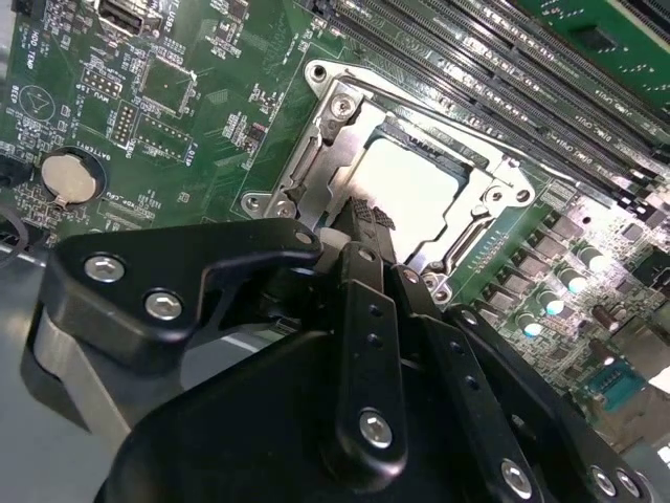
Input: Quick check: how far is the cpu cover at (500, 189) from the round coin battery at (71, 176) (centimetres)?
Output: approximately 16.4 centimetres
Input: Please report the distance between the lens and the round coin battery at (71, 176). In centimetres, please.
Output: approximately 15.6 centimetres
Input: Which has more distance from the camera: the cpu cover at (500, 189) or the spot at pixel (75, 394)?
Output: the cpu cover at (500, 189)
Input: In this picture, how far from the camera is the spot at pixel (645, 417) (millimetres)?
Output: approximately 198 millimetres
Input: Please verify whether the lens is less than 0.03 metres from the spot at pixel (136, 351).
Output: nope
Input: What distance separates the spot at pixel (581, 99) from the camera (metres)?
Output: approximately 0.148 metres
